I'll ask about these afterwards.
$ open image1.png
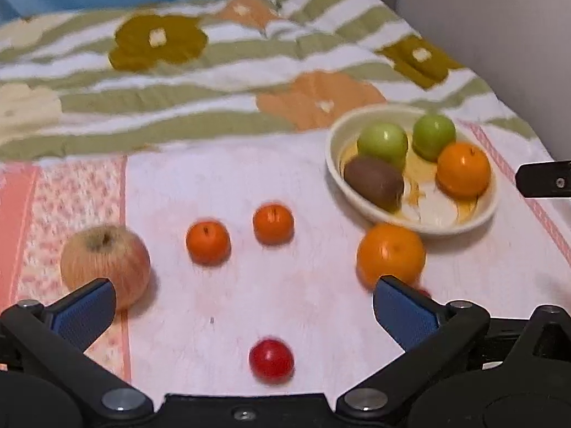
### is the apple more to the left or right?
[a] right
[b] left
[a]

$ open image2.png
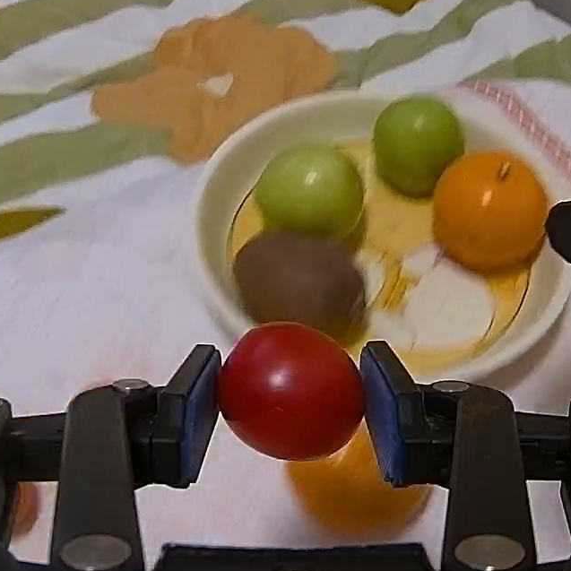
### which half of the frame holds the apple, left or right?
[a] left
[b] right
[b]

